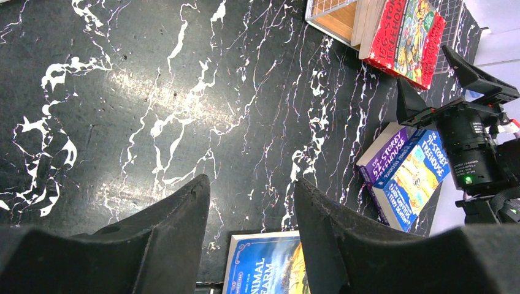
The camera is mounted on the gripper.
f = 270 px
Camera view: the red book left or right of the gripper? right
What's the depth of the red book in this frame? A rough figure will do. 45 cm
